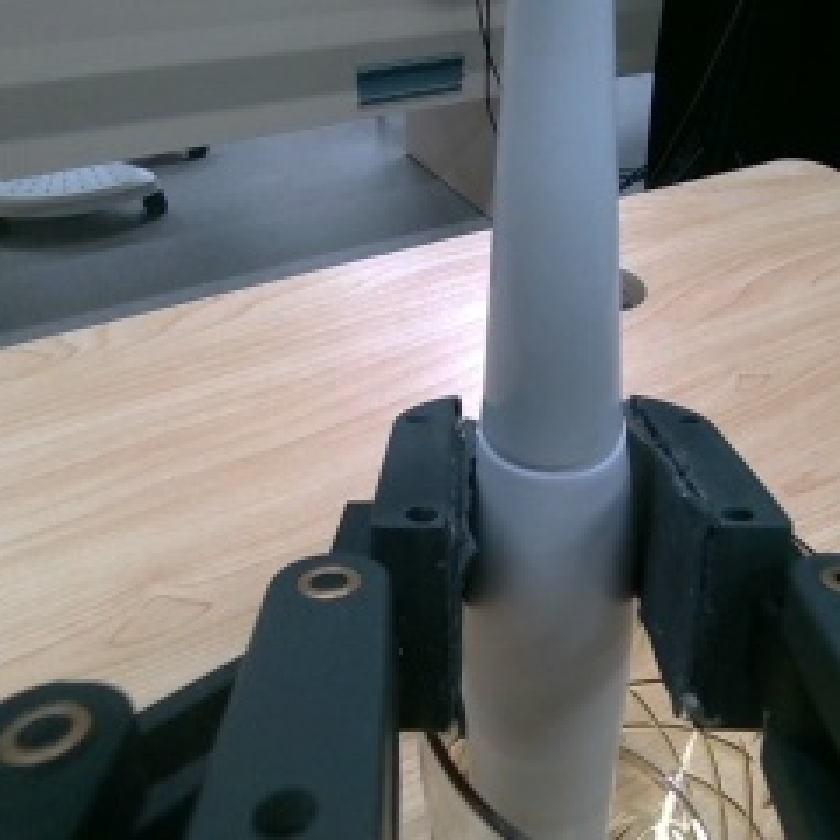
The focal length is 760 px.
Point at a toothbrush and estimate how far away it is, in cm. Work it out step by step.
Pixel: (551, 456)
Edges: (481, 420), (624, 420)
Size in the image = 624 - 481 = 143 px
Physical size ~ 1.7 cm
Depth = focal length * physical size / size in the image = 760 * 1.7 / 143 = 9.0 cm
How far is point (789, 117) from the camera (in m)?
1.286
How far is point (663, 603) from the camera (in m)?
0.088
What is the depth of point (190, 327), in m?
0.365
